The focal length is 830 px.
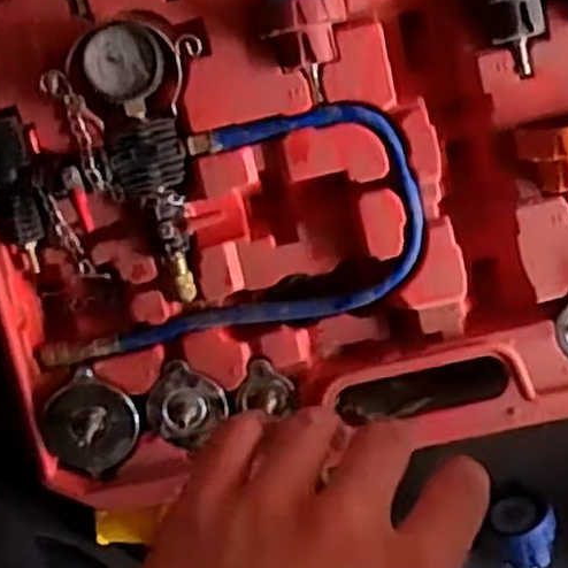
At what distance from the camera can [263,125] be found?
580mm

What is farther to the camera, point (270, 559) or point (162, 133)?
point (162, 133)

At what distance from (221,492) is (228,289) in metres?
0.371

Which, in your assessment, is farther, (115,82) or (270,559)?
(115,82)

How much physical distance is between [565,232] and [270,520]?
41.3 centimetres

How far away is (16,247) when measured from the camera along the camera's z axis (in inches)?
23.89

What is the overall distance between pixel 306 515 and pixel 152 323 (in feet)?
1.288

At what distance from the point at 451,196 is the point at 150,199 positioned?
22.4 cm

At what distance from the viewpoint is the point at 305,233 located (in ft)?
1.976

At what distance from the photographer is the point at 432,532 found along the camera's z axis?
236mm

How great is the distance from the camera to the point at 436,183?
581 millimetres

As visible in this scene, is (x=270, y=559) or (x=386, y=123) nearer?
(x=270, y=559)

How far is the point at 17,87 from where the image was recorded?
0.573 m

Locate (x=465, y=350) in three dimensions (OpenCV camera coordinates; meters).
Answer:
(0.129, 0.047, 0.597)

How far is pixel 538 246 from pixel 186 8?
0.296m

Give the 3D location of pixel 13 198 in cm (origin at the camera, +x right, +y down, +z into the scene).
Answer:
(-19.3, -6.1, 59.0)

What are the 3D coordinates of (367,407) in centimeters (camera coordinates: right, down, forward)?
(6.1, 9.1, 61.9)

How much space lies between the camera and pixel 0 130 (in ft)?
1.876

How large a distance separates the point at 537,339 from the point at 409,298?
9.5 cm

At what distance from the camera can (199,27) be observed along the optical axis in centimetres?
57.0

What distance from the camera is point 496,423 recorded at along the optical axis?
0.590 m
